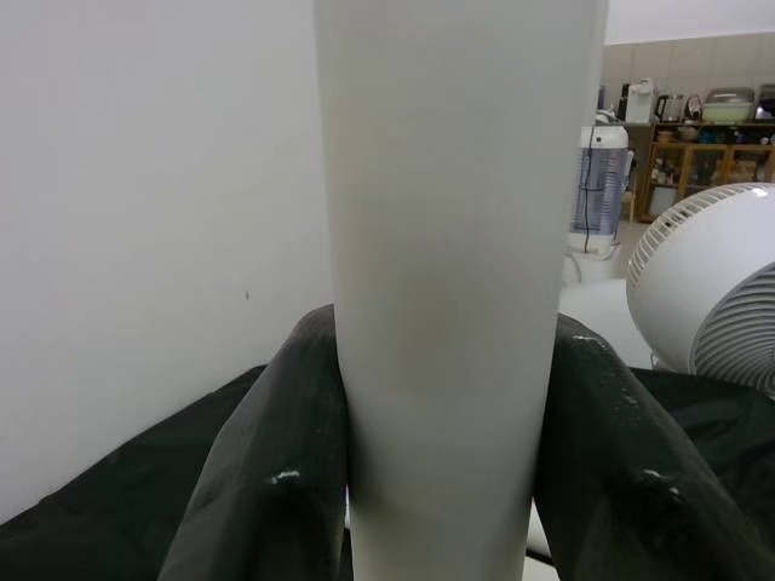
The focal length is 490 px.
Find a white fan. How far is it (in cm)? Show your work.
Location: (687, 301)
Edges: (701, 193), (701, 374)
Apparent size = 374 - 193 = 181 px
True size ≈ 22.1 cm
Distance = focal length · true size / apparent size = 490 · 22.1 / 181 = 59.8 cm
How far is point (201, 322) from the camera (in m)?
0.61
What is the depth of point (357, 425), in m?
0.07
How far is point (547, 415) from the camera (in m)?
0.07
